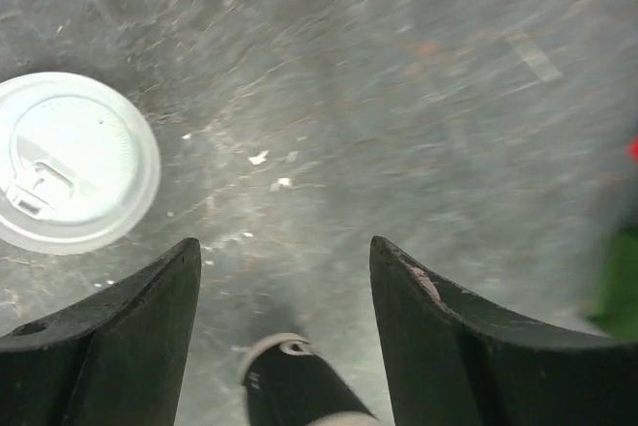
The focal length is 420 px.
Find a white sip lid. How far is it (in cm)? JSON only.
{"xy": [55, 152], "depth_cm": 21.7}
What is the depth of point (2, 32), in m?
0.20
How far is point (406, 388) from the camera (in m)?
0.10
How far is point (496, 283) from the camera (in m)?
0.39
